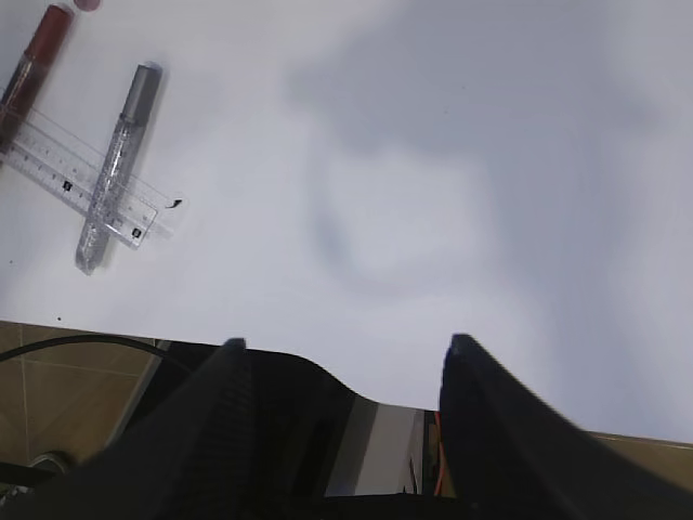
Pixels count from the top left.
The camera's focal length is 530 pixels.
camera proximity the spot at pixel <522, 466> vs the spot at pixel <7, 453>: the spot at pixel <522, 466>
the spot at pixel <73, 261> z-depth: 339 mm
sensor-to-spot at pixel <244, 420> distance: 108 mm
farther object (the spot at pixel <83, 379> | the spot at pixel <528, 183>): the spot at pixel <83, 379>
